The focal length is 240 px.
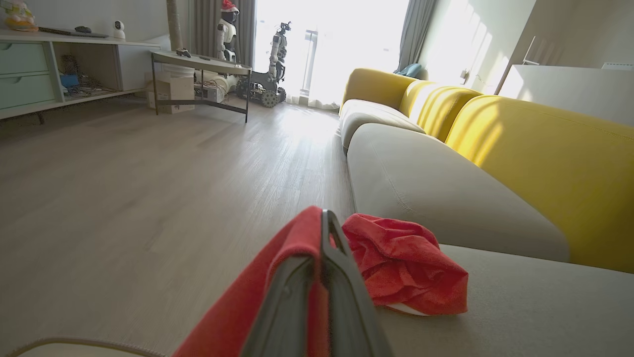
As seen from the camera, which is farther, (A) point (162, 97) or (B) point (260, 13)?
(B) point (260, 13)

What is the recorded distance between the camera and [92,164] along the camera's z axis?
4.002 ft

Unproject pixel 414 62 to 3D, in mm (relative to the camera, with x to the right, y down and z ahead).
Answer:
(1473, -1715, 3650)

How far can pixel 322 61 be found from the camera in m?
3.74

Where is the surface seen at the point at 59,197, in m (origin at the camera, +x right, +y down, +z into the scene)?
(-1.022, 0.075, 0.955)

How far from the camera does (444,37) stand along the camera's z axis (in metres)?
2.91

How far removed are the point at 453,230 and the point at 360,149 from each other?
771 millimetres

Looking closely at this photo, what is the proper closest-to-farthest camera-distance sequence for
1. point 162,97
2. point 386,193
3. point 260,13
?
1. point 386,193
2. point 162,97
3. point 260,13

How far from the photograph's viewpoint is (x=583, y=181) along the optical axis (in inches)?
28.84

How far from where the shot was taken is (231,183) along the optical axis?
51.04 inches

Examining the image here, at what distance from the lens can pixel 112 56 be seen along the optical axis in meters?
1.78

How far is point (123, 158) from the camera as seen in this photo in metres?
1.34

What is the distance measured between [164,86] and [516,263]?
2.50m

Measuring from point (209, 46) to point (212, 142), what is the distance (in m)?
2.40

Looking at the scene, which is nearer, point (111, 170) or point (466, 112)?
point (111, 170)

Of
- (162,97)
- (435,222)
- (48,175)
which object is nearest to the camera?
(435,222)

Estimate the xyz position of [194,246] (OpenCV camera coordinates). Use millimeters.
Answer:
(-422, 238, 863)

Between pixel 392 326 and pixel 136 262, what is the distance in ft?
2.60

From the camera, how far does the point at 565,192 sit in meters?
0.77

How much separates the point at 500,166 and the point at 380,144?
1.724 ft

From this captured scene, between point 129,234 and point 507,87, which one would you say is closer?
point 129,234

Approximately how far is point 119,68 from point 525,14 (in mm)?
2940

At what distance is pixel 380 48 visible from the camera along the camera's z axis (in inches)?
143.26
